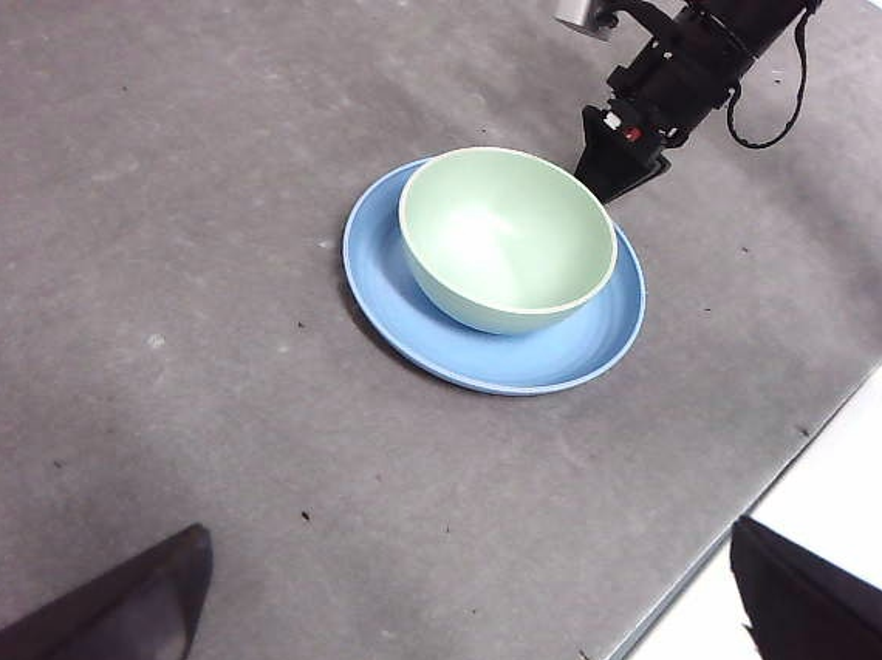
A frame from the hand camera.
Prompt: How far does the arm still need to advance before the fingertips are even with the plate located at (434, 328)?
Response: 31 cm

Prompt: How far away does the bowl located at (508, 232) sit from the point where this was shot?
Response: 48 cm

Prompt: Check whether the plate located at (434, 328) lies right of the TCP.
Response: no

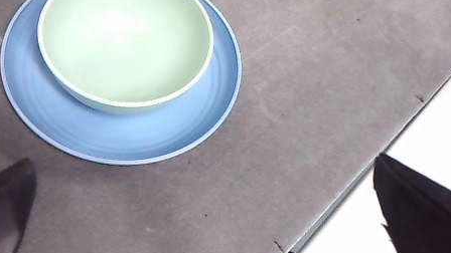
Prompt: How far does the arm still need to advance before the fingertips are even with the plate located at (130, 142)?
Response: 22 cm

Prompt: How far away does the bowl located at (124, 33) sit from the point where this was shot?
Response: 42 cm

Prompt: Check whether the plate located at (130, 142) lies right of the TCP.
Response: no

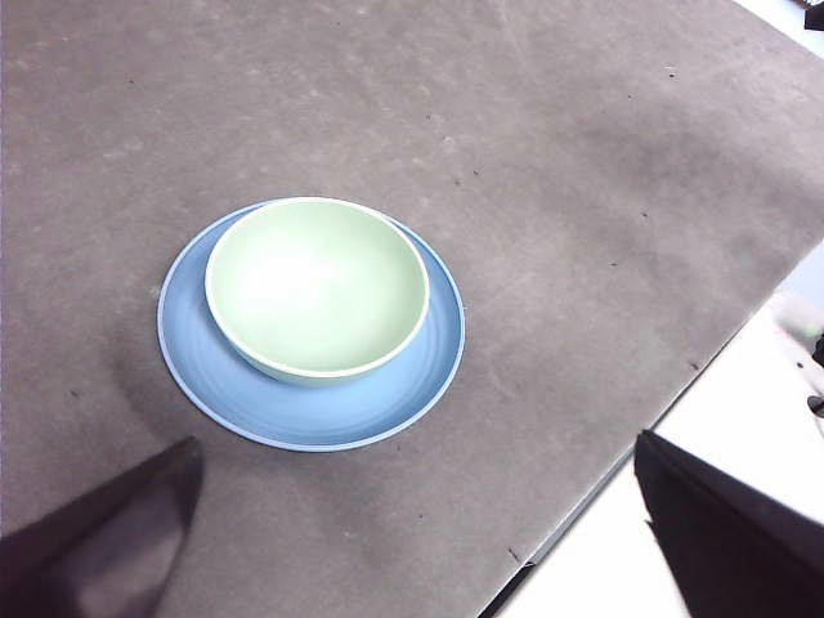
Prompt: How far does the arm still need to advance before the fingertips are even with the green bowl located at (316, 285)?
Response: 30 cm

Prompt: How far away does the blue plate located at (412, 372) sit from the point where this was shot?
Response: 39 cm

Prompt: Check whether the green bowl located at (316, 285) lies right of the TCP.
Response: no

